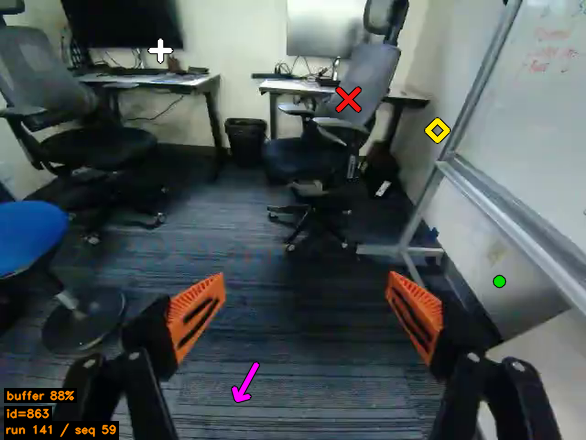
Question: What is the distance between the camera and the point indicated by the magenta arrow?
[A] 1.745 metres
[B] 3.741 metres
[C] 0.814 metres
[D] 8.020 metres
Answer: [C] 0.814 metres

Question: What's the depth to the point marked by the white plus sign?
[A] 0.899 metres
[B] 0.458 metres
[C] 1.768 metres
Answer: [C] 1.768 metres

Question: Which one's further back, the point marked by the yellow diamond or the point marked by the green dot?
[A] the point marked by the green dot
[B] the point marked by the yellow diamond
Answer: [B] the point marked by the yellow diamond

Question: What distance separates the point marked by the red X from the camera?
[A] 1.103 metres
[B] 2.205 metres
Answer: [A] 1.103 metres

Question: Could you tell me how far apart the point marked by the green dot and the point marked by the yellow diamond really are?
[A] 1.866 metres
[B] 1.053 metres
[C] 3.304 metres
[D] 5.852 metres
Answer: [B] 1.053 metres

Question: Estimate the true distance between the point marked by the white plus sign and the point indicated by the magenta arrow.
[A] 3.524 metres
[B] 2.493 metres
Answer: [B] 2.493 metres

